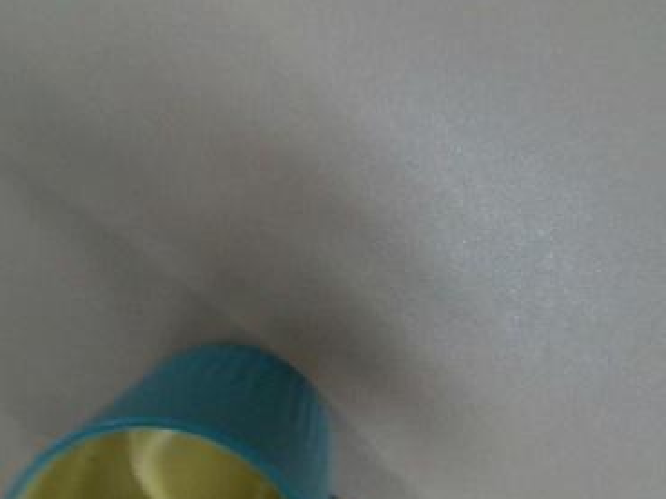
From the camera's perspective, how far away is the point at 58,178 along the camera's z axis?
239 mm

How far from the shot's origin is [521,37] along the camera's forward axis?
23.0cm

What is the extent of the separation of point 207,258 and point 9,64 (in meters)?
0.092

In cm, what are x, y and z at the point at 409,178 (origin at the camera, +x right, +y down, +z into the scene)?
(2.5, -2.3, 23.6)

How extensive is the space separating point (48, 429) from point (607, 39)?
23.3 centimetres

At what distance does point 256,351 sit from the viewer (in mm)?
239

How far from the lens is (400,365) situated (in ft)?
0.793

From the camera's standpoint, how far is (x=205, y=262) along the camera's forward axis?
240 mm

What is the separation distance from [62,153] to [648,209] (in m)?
0.197

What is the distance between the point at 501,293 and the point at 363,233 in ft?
0.167

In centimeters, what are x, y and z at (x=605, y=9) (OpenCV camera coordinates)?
(8.7, -7.6, 22.9)

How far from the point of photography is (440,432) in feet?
0.799

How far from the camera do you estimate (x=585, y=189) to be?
234mm

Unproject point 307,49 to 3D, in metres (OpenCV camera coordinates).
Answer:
(-0.008, -0.065, 0.233)

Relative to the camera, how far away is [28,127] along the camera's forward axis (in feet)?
0.779

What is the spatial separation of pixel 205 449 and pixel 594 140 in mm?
168

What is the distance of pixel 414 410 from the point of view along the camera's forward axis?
0.797ft

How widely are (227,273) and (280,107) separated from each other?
2.29 inches
